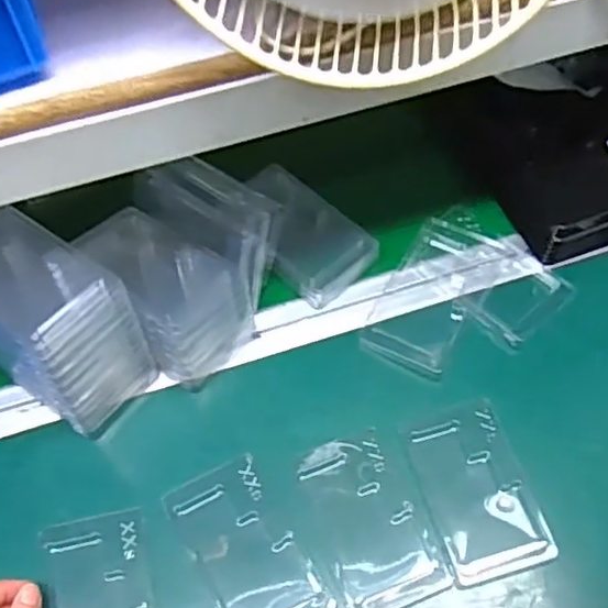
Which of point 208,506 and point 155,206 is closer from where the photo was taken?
point 208,506

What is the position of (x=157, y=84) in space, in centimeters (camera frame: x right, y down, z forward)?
(-7.4, -10.8, 38.8)

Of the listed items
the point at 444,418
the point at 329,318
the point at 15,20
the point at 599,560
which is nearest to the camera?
the point at 15,20

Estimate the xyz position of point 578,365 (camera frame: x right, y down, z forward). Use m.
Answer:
(0.212, 0.051, 0.530)

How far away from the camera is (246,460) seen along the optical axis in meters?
0.494

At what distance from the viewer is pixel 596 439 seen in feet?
1.628

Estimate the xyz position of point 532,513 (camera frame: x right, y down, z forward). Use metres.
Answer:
(0.161, 0.149, 0.467)

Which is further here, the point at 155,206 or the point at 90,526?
the point at 155,206

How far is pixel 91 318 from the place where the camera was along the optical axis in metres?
0.463

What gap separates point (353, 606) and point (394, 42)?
33.5 centimetres

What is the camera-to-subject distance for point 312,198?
0.613m

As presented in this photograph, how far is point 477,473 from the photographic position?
487 millimetres

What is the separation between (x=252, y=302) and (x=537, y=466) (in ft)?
0.812

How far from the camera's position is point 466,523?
1.531 ft

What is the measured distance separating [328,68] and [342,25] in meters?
0.030

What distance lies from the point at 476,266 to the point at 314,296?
0.136 metres

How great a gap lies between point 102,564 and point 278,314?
237 mm

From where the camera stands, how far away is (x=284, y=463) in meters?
0.493

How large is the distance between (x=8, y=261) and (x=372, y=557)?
0.321m

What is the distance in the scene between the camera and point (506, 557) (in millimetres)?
453

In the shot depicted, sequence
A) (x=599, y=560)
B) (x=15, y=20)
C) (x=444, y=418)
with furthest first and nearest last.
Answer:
1. (x=444, y=418)
2. (x=599, y=560)
3. (x=15, y=20)

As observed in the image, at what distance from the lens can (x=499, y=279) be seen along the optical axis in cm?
57.2
